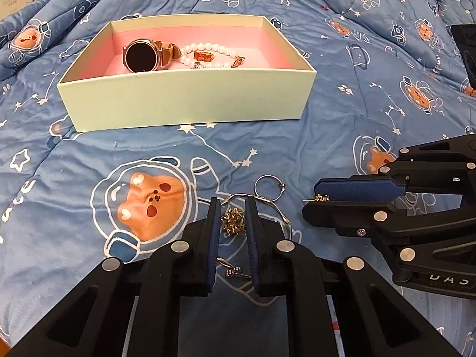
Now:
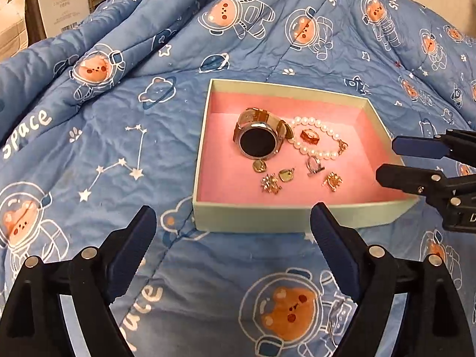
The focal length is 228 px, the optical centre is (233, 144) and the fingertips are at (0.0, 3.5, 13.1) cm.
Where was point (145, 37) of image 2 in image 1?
[67, 8]
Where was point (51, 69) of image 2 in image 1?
out of view
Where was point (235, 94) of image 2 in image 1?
[131, 31]
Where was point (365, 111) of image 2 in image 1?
[264, 29]
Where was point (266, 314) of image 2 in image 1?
[121, 205]
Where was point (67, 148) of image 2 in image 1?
out of view
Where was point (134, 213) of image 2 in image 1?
[32, 127]
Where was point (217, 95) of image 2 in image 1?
[115, 34]
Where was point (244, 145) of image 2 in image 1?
[129, 63]
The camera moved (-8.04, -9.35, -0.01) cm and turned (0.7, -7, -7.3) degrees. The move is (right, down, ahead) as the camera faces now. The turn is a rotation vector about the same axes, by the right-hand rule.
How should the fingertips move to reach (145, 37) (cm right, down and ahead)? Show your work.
Same point in image 1: (67, 8)
Lens distortion: too large to triangulate
Estimated depth ≈ 26.4 cm
Right of the camera ≈ -11.8 cm
Down from the camera ≈ -14.3 cm
From the fingertips = (right, down, depth) − fingertips = (-11.8, -14.3, 26.4) − (0.0, 3.5, 13.1) = (-11.8, -17.8, 13.3) cm
Would the fingertips close on that exact spot? no
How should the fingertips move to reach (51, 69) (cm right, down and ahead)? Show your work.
Same point in image 1: out of view, so can't triangulate
Estimated depth ≈ 19.4 cm
Right of the camera ≈ -21.5 cm
Down from the camera ≈ -8.9 cm
From the fingertips = (right, down, depth) − fingertips = (-21.5, -8.9, 19.4) − (0.0, 3.5, 13.1) = (-21.5, -12.4, 6.3) cm
Would the fingertips close on that exact spot? no
